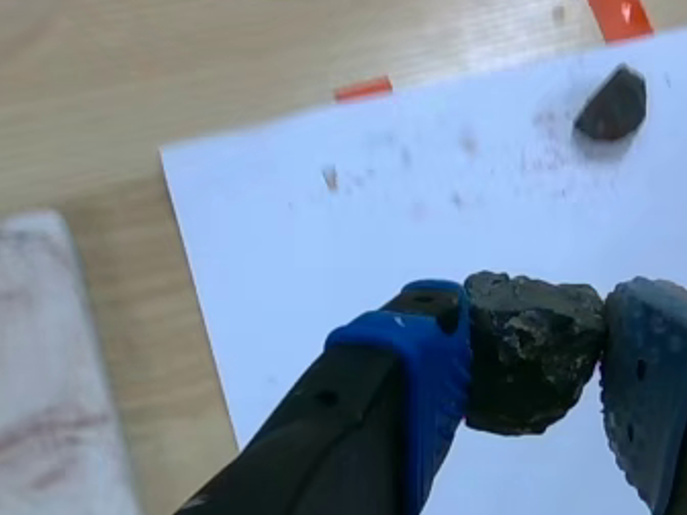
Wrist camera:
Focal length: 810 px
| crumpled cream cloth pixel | Crumpled cream cloth not found |
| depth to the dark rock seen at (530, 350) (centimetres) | 14 |
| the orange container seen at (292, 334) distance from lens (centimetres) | Not in view |
